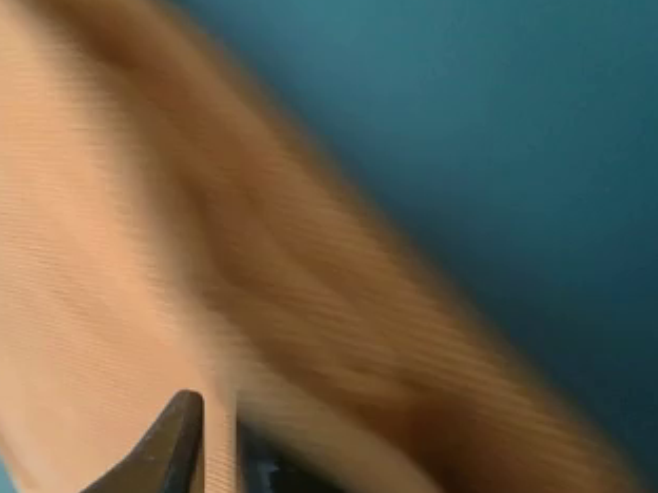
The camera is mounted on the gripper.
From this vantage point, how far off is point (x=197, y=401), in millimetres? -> 133 millimetres.
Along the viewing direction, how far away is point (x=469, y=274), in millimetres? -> 110 millimetres.
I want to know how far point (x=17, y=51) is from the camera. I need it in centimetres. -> 15.5 centimetres.
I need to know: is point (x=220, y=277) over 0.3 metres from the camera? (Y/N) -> N.
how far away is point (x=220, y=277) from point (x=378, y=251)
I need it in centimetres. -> 2.7 centimetres.
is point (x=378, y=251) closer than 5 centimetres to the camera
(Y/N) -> N.
